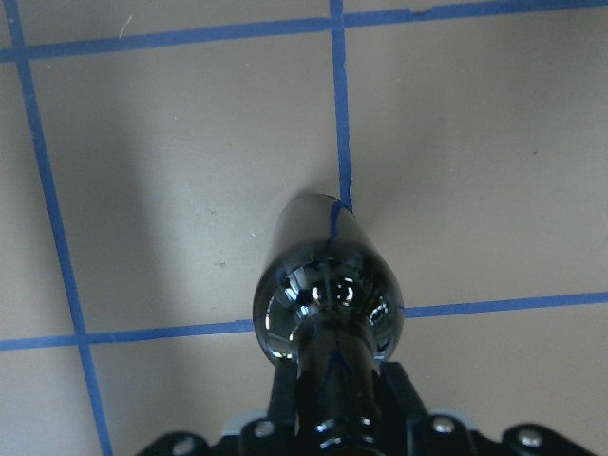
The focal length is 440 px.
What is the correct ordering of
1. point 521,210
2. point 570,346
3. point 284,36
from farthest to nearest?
point 570,346 → point 521,210 → point 284,36

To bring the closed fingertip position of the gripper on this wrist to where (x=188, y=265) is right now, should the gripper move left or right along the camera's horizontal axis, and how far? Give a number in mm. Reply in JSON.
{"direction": "left", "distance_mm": 111}

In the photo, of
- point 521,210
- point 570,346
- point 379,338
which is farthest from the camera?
point 570,346

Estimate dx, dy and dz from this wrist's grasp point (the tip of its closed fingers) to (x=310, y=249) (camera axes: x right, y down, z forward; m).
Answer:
(-0.010, -0.047, 0.050)

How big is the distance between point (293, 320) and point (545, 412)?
34.0 centimetres

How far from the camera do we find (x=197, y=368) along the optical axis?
0.396 metres

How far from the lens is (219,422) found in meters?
0.410

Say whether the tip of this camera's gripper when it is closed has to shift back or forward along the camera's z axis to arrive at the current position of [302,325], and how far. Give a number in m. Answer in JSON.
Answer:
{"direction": "forward", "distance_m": 0.027}

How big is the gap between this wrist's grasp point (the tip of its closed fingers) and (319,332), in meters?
0.022

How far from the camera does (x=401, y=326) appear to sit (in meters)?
0.212

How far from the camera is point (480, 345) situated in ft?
1.283

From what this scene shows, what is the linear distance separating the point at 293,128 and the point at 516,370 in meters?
0.292

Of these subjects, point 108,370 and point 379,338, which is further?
point 108,370

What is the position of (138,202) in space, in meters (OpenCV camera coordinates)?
(-0.137, -0.021, 0.360)

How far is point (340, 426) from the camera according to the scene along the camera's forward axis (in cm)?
12.3

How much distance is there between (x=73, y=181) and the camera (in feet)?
1.166

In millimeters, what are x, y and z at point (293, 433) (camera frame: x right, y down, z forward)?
(-3, 55, 118)

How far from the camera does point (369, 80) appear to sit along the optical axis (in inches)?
13.28

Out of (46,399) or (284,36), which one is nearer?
(284,36)

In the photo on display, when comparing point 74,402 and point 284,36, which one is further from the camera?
point 74,402

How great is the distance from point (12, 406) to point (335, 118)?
391 millimetres

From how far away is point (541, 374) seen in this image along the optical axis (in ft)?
1.306

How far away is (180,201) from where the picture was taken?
36.0cm

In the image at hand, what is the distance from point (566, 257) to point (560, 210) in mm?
42

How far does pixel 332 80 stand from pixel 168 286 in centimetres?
21.6

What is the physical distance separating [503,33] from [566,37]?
4.8 cm

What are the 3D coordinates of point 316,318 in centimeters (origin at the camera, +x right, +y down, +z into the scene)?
(0.5, 3.8, 18.4)
